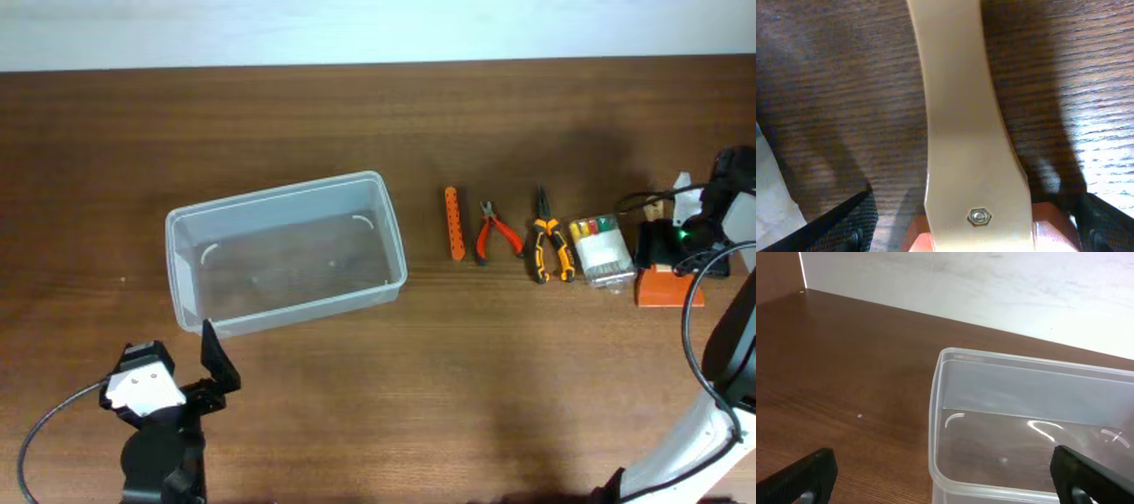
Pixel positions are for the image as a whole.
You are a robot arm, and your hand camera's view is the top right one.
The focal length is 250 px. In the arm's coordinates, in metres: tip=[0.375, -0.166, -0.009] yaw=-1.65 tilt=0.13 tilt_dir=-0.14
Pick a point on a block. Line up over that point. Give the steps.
Block: at (1052, 233)
Going straight down, the gripper lands at: (972, 204)
Offset right in the picture ≈ 0.026 m
Offset up in the picture ≈ 0.001 m
Picture right, in the arm's axes = (cos(yaw), sin(yaw)) = (cos(-1.65), sin(-1.65)) = (-0.079, -0.997)
Picture up, in the arm's axes = (-sin(yaw), cos(yaw)) = (0.997, -0.079)
Move = offset right × picture right + offset up × picture up = 0.026 × (-0.079, -0.997) + 0.001 × (0.997, -0.079) = (-0.001, -0.026) m
Goal = tip + move = (0.375, -0.166) + (-0.001, -0.026) = (0.374, -0.192) m
Length of the move = √((-0.001)² + (-0.026)²) = 0.026 m
Lined up already (within 0.02 m)? 0.026 ≥ 0.02, so no
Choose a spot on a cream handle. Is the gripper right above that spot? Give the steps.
Cream handle: at (953, 92)
Going straight down, the gripper lands at: (972, 204)
Offset right in the picture ≈ -0.005 m
Offset up in the picture ≈ 0.048 m
Picture right, in the arm's axes = (cos(yaw), sin(yaw)) = (cos(-1.65), sin(-1.65)) = (-0.079, -0.997)
Picture up, in the arm's axes = (-sin(yaw), cos(yaw)) = (0.997, -0.079)
Move = offset right × picture right + offset up × picture up = -0.005 × (-0.079, -0.997) + 0.048 × (0.997, -0.079) = (0.048, 0.001) m
Goal = tip + move = (0.375, -0.166) + (0.048, 0.001) = (0.423, -0.165) m
Length of the move = √(0.048² + 0.001²) = 0.048 m
Lined up (within 0.02 m)? 0.048 ≥ 0.02, so no
